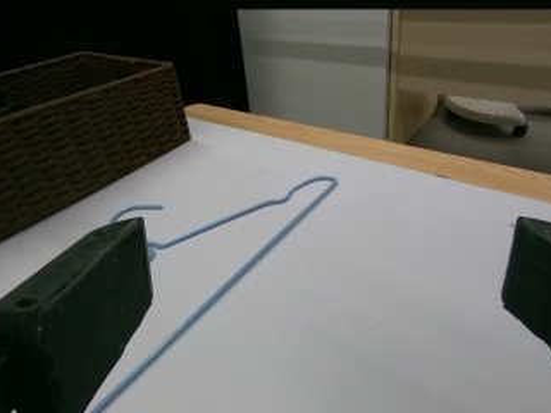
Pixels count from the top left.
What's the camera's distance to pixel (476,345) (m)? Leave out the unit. 0.255
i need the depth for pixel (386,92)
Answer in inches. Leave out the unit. 57.7
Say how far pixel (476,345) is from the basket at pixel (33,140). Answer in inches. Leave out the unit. 19.0
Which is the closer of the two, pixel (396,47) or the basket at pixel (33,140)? basket at pixel (33,140)
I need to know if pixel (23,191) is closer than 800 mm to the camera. Yes
